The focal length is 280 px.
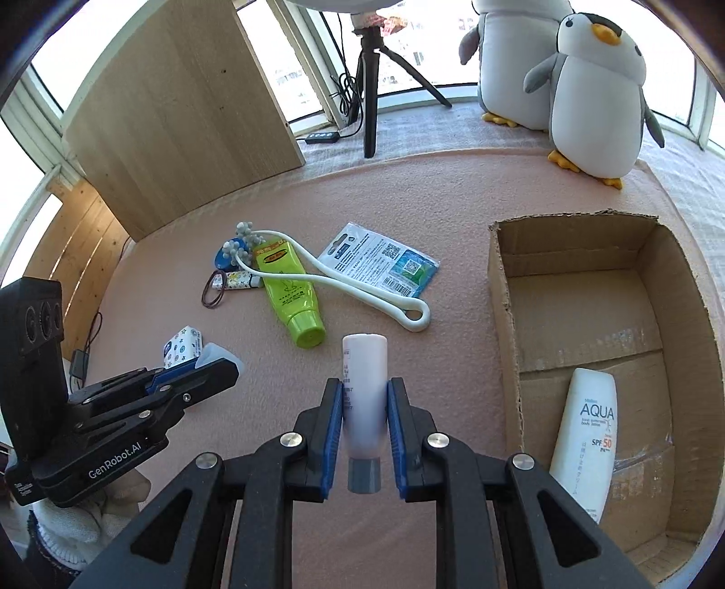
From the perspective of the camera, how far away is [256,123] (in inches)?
12.91

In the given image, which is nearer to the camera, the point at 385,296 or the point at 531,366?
the point at 531,366

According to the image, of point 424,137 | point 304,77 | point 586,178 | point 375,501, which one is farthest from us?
point 304,77

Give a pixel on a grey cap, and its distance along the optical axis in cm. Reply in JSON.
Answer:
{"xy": [364, 477], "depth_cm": 10.6}

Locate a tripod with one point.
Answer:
(372, 73)

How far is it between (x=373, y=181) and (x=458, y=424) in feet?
0.919

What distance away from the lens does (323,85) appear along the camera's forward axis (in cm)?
34.1

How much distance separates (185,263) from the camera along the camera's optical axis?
15.02 inches

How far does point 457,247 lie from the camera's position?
0.776 ft

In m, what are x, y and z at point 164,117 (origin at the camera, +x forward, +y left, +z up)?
(0.296, 0.343, 0.340)

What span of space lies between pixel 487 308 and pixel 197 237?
44.9cm

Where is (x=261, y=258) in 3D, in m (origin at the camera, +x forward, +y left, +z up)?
(0.292, 0.114, 0.063)

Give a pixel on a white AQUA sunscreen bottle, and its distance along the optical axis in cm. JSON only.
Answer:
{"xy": [587, 435], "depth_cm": 11.6}

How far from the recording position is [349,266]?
253mm

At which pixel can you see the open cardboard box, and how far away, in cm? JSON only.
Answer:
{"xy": [507, 326], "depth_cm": 13.7}

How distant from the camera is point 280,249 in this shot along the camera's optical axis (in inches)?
11.63

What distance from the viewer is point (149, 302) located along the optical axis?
1.245 ft

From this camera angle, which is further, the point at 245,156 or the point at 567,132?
the point at 245,156

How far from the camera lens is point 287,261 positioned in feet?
0.917

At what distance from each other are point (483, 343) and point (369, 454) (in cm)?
12.7

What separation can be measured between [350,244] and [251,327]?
0.131 m

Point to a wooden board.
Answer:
[181,104]
